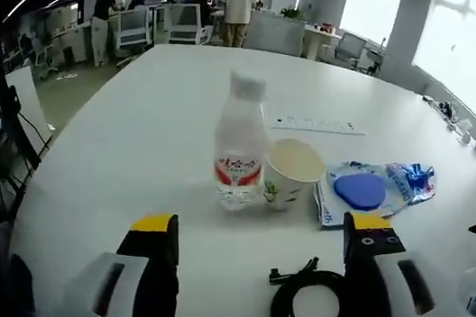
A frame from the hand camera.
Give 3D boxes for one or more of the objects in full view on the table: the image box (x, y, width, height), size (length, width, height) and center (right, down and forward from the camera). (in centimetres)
clear plastic bottle: [215, 71, 52, 140], [4.8, 2.3, 17.0], [0.2, 0.8, 19.2] cm

